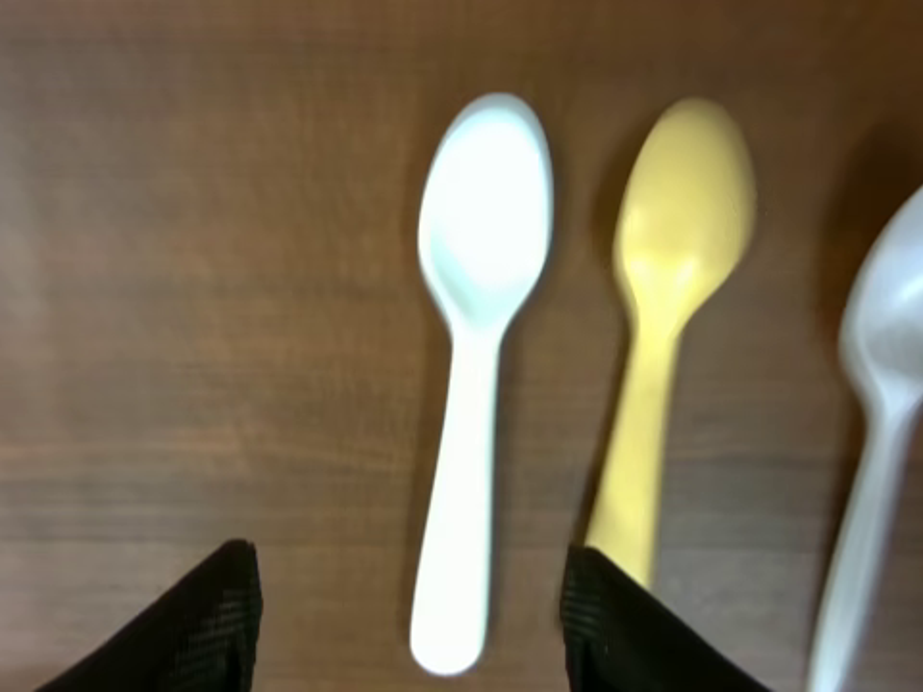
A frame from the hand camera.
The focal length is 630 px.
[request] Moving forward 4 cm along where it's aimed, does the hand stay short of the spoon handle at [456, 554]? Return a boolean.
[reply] true
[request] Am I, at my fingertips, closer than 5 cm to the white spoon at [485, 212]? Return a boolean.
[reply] false
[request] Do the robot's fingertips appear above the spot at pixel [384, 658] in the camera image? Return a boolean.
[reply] true
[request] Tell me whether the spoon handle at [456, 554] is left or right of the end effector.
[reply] right
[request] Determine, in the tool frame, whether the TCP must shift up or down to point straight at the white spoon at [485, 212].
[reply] up
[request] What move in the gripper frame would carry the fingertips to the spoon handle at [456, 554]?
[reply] right by 1.3 cm, down by 5.5 cm, forward by 6.2 cm
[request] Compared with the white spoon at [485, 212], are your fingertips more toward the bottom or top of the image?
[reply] bottom
